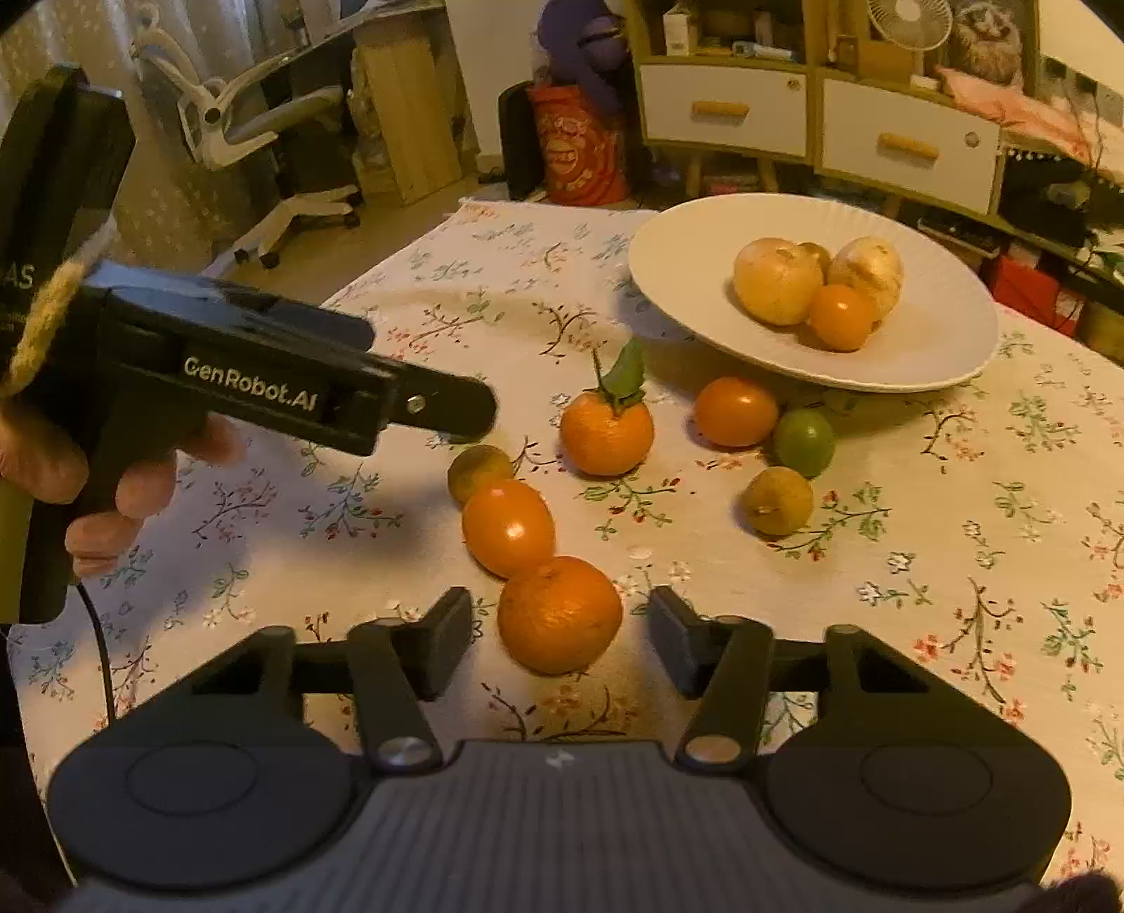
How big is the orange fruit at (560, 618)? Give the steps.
Physical size ≈ 3.3 cm
Endpoints: (533, 569), (587, 666)
Size in the image = √((587 − 533)² + (666 − 569)²) = 111 px
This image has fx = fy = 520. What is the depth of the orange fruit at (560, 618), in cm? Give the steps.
Distance = focal length × physical size ÷ size in the image = 520 × 3.3 ÷ 111 = 15.5 cm
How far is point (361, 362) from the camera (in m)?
0.122
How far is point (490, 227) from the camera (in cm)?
41.5
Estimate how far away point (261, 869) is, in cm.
3.3
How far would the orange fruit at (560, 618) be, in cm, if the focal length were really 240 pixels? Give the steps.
Distance = focal length × physical size ÷ size in the image = 240 × 3.3 ÷ 111 = 7.1 cm
